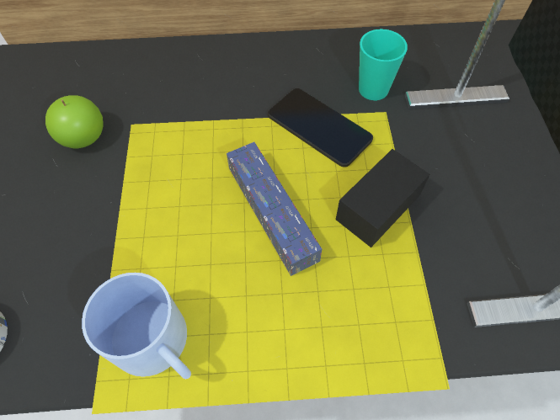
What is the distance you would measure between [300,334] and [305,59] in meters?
0.467

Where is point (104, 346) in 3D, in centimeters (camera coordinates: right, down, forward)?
(-19.2, 15.0, 51.9)

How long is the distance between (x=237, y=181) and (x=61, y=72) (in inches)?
14.94

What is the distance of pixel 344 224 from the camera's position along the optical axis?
0.622 meters

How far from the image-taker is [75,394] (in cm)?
53.0

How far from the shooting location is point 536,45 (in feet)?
1.643

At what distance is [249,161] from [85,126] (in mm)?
237

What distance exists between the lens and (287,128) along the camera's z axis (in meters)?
0.705

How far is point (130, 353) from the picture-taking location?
0.546 m

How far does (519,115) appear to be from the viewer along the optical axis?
72.3 centimetres

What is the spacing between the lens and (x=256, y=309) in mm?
574

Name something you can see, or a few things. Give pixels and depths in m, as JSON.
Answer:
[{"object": "box", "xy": [381, 197], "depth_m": 0.588}, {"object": "cup", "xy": [377, 70], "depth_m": 0.677}, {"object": "mug", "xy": [135, 325], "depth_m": 0.562}, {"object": "phone", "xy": [321, 127], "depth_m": 0.703}]

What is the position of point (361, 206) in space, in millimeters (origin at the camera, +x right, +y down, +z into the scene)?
(102, -4, 581)

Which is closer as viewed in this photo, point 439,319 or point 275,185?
point 439,319

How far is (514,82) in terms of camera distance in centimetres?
75.8

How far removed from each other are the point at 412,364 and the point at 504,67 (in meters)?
0.529
